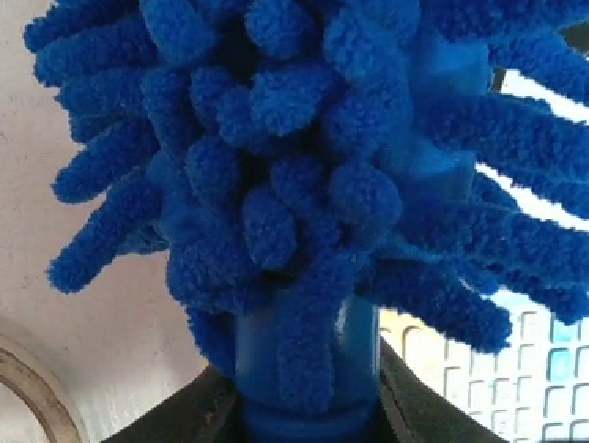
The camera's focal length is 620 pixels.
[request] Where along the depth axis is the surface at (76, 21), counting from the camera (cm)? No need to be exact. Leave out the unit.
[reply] 10
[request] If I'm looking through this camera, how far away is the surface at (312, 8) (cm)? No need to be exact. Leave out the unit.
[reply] 8
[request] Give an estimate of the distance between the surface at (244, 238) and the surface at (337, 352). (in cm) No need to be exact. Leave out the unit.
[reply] 2
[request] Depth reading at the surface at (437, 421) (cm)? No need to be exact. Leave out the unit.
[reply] 9
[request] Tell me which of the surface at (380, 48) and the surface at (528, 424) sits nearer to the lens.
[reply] surface at (380, 48)
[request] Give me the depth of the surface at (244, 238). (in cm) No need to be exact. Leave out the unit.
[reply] 9
